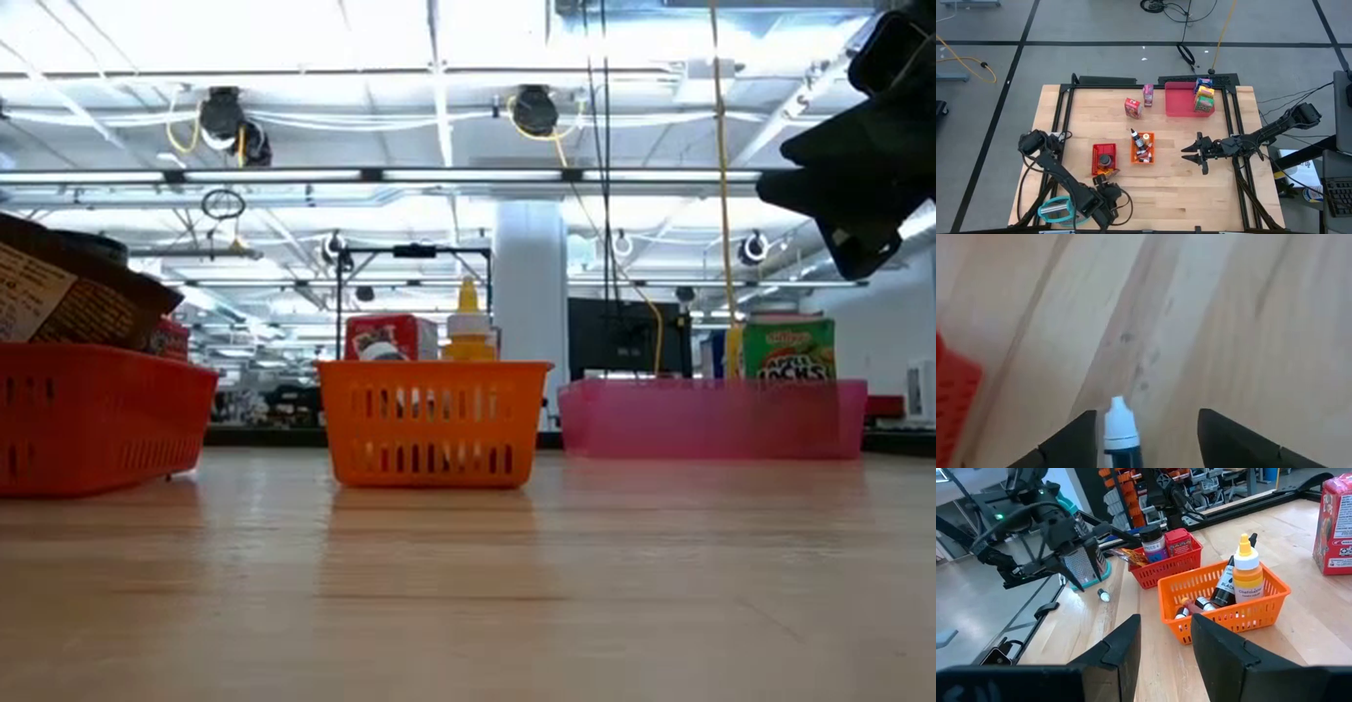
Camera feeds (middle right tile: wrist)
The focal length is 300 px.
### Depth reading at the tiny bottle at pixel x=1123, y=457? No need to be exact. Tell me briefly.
It's roughly 14cm from the lens.

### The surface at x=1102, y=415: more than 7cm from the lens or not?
Yes

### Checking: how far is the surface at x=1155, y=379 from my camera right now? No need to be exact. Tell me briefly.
It's about 16cm away.

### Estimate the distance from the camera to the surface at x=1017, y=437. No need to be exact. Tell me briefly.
16cm from the camera.

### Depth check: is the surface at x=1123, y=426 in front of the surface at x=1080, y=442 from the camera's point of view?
No

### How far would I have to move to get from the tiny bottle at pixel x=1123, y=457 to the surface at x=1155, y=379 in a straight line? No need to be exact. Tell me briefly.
4cm or so.

